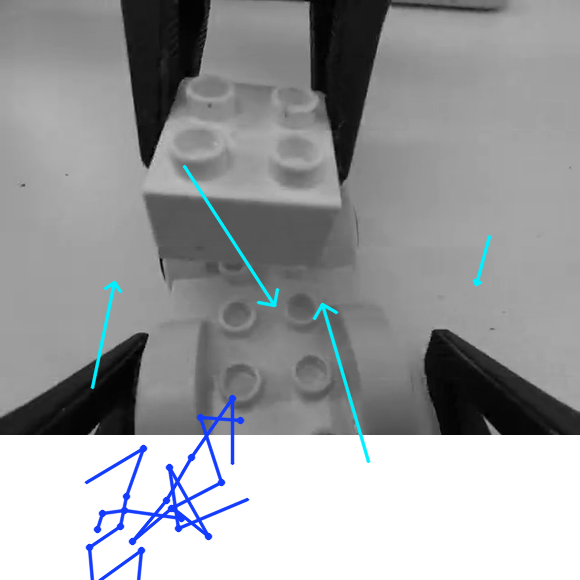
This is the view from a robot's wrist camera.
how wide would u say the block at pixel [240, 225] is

roughly 3.2cm

